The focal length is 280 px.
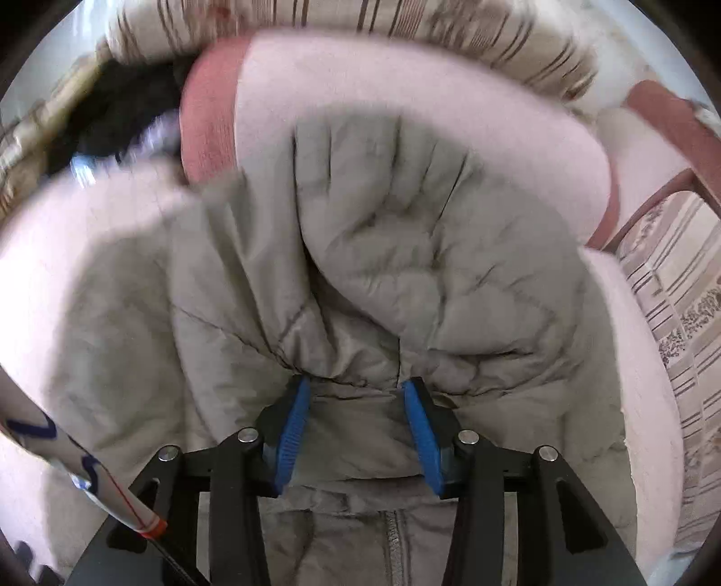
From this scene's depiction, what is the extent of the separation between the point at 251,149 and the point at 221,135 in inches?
1.74

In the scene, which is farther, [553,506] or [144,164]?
[144,164]

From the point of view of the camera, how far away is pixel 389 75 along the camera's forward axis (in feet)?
0.77

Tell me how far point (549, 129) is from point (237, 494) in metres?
0.51

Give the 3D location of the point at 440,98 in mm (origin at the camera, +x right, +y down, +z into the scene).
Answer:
(101, -256, 250)

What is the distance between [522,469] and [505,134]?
38.5cm

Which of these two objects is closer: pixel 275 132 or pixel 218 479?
pixel 218 479

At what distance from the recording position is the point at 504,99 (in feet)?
0.84

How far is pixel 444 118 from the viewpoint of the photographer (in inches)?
10.35

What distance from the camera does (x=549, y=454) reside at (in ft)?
0.19

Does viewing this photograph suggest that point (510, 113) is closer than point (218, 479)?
No

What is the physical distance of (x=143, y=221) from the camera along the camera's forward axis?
253 mm

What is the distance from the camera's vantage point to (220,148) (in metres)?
0.26

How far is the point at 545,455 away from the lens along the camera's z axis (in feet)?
0.19

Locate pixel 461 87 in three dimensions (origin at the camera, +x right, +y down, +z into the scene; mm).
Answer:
(132, -281, 246)

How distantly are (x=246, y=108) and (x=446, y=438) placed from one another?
346 mm

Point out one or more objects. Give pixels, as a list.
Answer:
- jacket (405, 252)

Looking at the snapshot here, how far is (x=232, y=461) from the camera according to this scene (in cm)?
6.0
